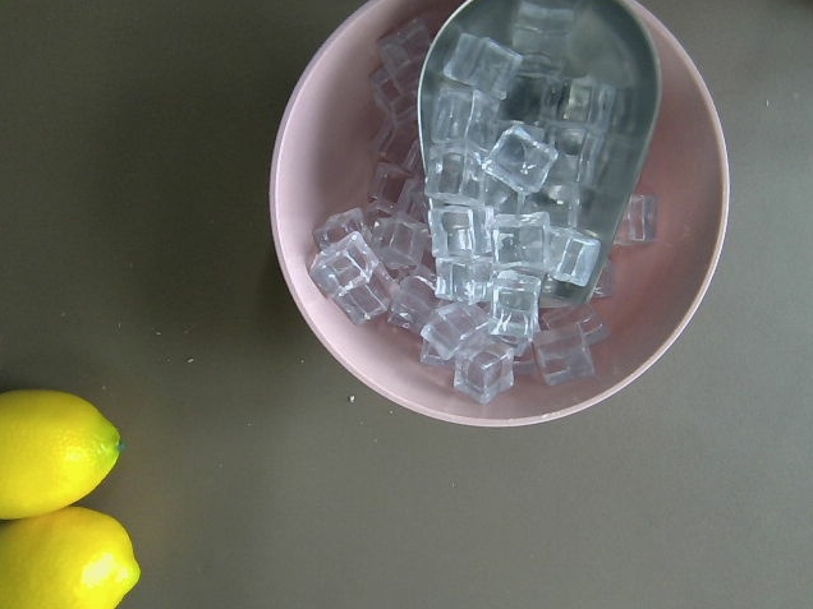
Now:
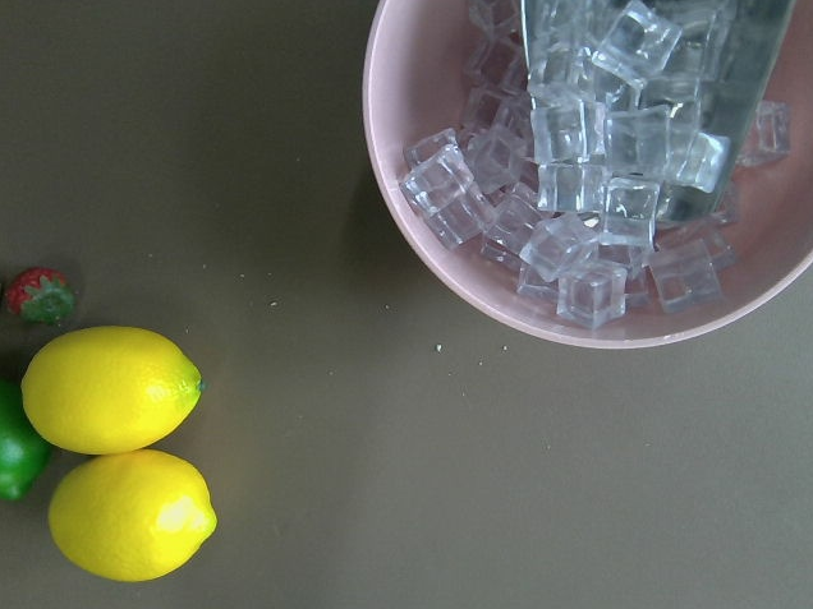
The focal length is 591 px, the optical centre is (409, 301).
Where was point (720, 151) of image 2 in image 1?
[592, 251]
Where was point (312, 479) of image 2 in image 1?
[233, 523]
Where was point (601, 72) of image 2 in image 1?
[490, 177]
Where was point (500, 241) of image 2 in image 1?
[404, 315]
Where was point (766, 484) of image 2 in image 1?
[640, 508]
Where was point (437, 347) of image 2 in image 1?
[350, 398]
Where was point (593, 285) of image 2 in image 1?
[484, 368]
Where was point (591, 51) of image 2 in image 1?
[481, 160]
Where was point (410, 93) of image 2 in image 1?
[318, 178]
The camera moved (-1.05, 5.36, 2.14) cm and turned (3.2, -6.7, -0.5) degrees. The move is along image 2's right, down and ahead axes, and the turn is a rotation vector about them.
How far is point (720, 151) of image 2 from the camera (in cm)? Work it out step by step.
Match in image 1: (592, 251)
Lens distortion: small
With the camera's turn undone = (592, 251) rotated by (-3.2, 6.7, 0.5) degrees = (671, 285)
Disparity in y = 285 − 151 = 134 px
Pixels from centre = 285 − 301 = -16 px
Depth = (focal length × move down − pixels from centre × move ahead) / disparity = (591 × 5.36 − (-16) × 2.14) / 134 = (3167.76 − (-34.24)) / 134 = 3202 / 134 = 23.9 cm
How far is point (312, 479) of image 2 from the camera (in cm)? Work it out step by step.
Match in image 1: (233, 523)
Lens distortion: small
With the camera's turn undone = (233, 523) rotated by (-3.2, 6.7, 0.5) degrees = (301, 553)
Disparity in y = 553 − 479 = 74 px
Pixels from centre = 553 − 301 = 252 px
Depth = (focal length × move down − pixels from centre × move ahead) / disparity = (591 × 5.36 − 252 × 2.14) / 74 = (3167.76 − 539.28) / 74 = 2628.48 / 74 = 35.5 cm
